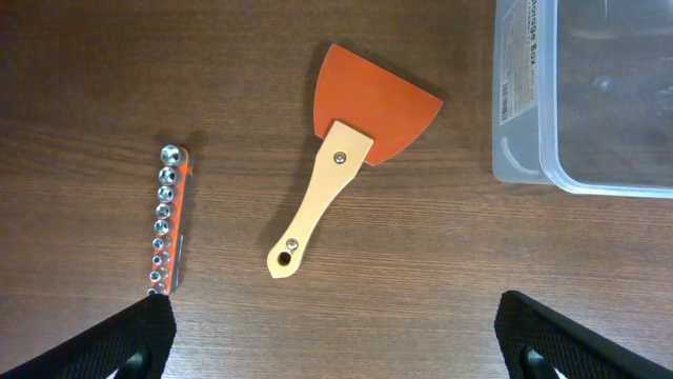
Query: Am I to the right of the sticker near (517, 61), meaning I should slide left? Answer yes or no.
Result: no
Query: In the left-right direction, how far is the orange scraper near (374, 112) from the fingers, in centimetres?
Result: The left/right displacement of the orange scraper near (374, 112) relative to the tool tip is 2.9 cm to the right.
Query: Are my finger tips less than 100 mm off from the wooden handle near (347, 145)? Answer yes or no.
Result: no
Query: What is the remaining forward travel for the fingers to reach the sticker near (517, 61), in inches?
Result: The forward offset of the sticker near (517, 61) from the gripper's fingertips along the gripper's pointing direction is 6.4 in.
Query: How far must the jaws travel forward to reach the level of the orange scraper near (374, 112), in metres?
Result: The approach depth from the fingertips to the orange scraper near (374, 112) is about 0.193 m.
